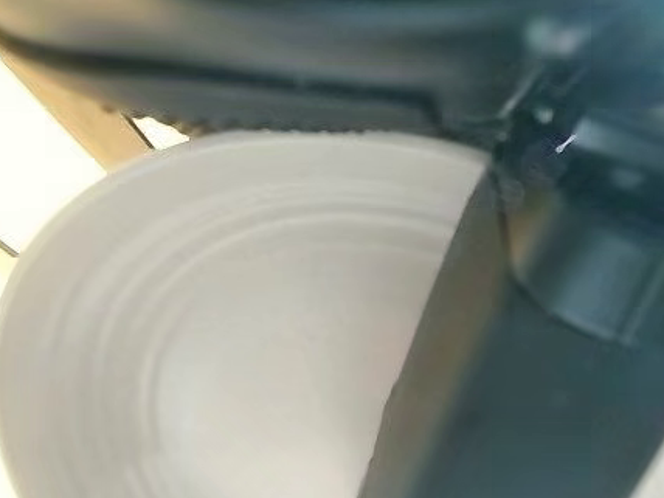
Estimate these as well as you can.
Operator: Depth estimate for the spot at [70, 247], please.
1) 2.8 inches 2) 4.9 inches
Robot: 1
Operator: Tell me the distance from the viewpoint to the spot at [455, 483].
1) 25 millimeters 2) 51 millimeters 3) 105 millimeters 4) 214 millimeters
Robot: 2
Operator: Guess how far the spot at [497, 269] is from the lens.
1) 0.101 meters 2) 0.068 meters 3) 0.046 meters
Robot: 3
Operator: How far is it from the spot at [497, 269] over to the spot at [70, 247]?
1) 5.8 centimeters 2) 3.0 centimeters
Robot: 1
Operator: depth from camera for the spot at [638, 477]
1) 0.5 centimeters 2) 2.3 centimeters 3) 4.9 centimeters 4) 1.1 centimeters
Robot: 3
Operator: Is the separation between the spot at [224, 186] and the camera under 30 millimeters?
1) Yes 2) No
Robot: 2
